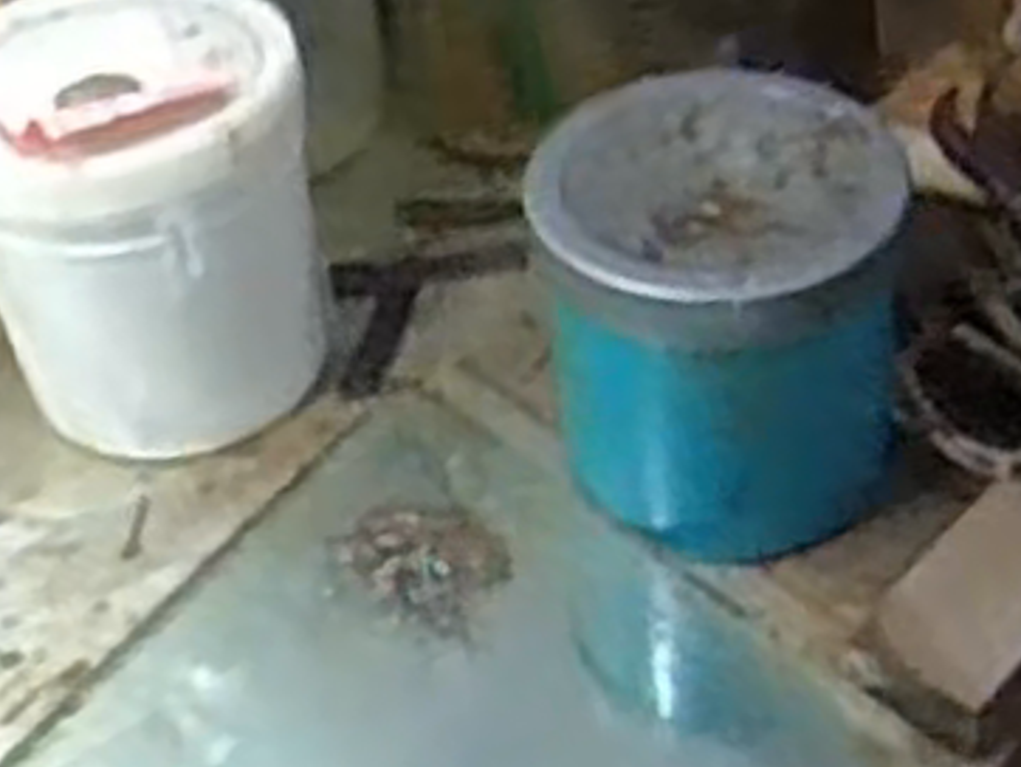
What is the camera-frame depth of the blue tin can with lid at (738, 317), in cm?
69.2
